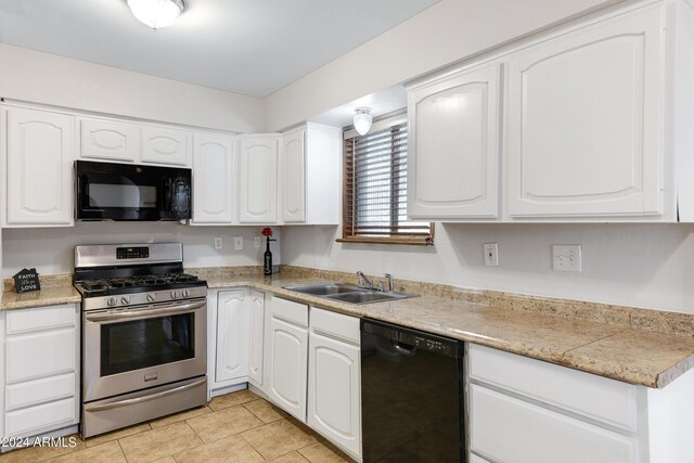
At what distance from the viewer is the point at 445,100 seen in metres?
2.06

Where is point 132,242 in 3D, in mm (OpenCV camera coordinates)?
(-1674, 85, 3252)

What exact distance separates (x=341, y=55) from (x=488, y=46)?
118 cm

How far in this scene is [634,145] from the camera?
1.40 meters

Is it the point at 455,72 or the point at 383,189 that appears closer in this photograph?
the point at 455,72

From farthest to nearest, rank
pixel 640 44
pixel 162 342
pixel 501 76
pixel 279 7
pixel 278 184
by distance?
pixel 278 184, pixel 162 342, pixel 279 7, pixel 501 76, pixel 640 44

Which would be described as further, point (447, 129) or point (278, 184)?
point (278, 184)

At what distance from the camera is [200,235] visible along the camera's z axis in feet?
11.8

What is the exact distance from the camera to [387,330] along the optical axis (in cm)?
192

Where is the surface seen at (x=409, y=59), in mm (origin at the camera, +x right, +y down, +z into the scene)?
(344, -950, 2293)

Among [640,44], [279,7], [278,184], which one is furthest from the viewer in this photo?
[278,184]

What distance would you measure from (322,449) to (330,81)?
2364mm

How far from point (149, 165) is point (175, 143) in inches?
10.4

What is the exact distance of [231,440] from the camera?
2520 mm

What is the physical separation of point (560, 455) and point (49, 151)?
3194 mm

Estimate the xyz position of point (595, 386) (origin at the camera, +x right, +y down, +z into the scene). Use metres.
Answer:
(0.75, 0.47, 1.26)

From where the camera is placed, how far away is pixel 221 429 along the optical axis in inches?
105

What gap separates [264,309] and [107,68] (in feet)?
6.84

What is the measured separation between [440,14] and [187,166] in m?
2.14

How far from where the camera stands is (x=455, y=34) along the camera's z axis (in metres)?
2.04

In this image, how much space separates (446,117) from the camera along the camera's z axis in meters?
2.04

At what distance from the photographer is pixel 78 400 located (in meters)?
2.57
